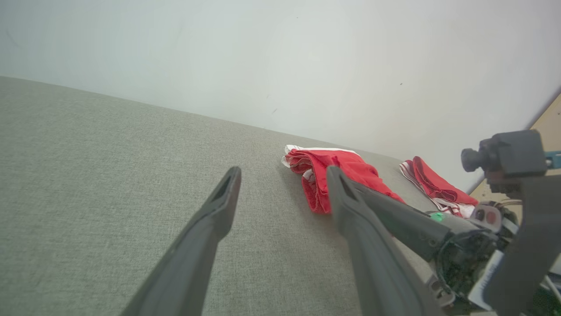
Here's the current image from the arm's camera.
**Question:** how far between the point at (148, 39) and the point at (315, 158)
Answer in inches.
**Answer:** About 18.7in, straight-line.

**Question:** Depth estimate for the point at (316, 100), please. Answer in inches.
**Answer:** I'd estimate 25.2in.

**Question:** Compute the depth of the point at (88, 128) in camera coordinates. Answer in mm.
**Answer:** 260mm.

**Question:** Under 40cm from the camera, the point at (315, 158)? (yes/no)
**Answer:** yes

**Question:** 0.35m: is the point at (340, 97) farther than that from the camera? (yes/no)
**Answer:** yes

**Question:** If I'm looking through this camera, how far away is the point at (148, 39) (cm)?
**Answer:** That's 45.8cm.

